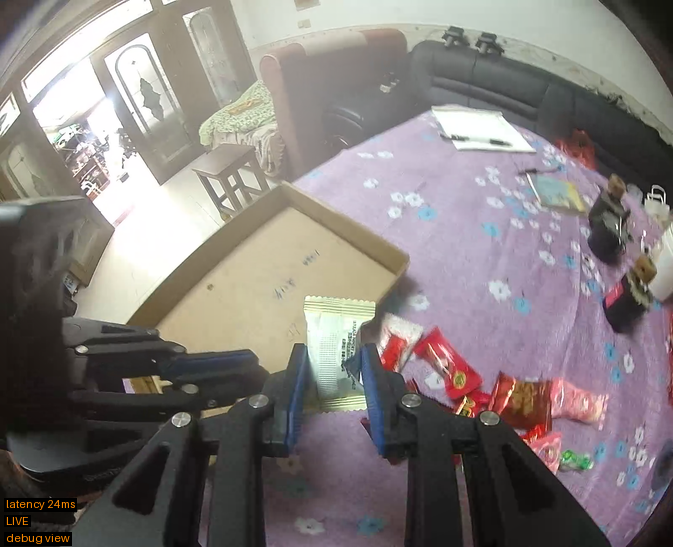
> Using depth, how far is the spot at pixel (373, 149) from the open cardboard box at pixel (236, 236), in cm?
They're about 27.5 cm apart.
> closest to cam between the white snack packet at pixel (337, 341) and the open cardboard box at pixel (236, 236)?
The white snack packet sits closer.
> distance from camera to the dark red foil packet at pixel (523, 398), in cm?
The depth is 16.2 cm.
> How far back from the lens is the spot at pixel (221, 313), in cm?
The camera is 27.4 cm from the spot at pixel (221, 313).
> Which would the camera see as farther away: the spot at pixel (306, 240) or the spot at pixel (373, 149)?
Looks like the spot at pixel (373, 149).
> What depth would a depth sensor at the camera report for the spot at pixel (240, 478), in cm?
Maybe 4.6 cm.
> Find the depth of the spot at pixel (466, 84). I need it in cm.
About 91.2 cm from the camera.
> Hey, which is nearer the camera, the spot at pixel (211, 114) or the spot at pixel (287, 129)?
The spot at pixel (287, 129) sits closer.
